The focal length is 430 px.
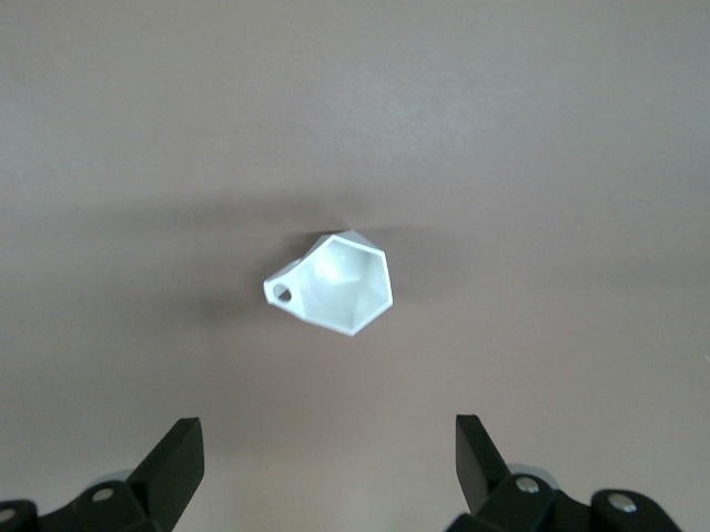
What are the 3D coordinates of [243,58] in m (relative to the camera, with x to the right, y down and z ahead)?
(-0.106, -0.194, 0.395)

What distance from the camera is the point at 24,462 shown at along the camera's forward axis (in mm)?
495

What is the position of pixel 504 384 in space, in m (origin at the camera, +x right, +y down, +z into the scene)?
(0.165, 0.132, 0.484)

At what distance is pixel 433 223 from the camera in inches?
17.34

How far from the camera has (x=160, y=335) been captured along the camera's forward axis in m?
0.463

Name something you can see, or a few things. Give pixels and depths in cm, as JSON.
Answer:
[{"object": "cup", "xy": [338, 283], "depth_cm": 42.4}]

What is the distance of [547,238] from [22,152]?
527 mm

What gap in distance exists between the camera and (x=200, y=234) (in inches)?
17.27

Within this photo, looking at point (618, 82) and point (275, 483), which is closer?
point (618, 82)

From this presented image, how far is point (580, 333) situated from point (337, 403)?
282 millimetres

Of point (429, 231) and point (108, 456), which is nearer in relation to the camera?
point (429, 231)

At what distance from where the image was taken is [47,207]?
0.423m

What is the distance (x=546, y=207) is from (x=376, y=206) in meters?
0.173

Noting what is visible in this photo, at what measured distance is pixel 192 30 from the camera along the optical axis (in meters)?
0.387

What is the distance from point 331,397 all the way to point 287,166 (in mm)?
258

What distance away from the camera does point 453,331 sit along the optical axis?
0.469m

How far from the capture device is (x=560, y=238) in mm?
444
